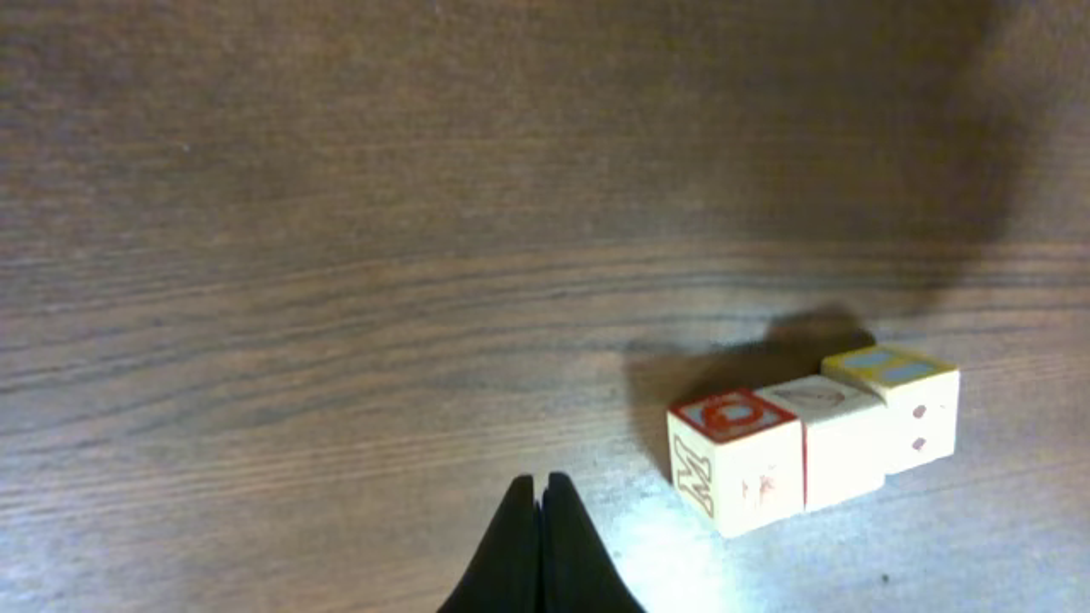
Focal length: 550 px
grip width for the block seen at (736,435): 0.040 metres
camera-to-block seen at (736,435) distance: 0.162 metres
